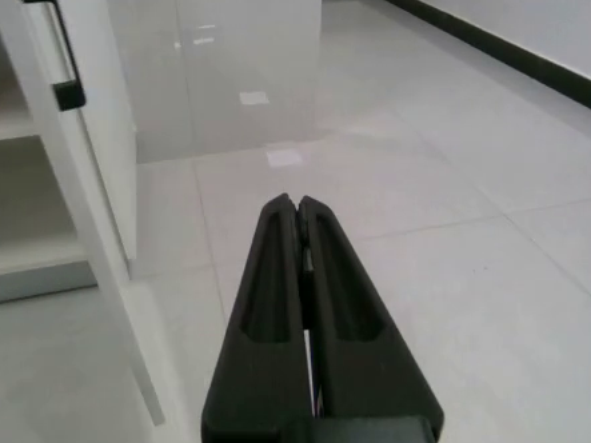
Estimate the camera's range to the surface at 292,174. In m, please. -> Roughly 1.29 m from the viewpoint.
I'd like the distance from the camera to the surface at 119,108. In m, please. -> About 1.04 m from the camera.
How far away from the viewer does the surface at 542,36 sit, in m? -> The camera is 1.76 m from the surface at 542,36.
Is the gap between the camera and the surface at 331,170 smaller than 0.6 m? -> nope
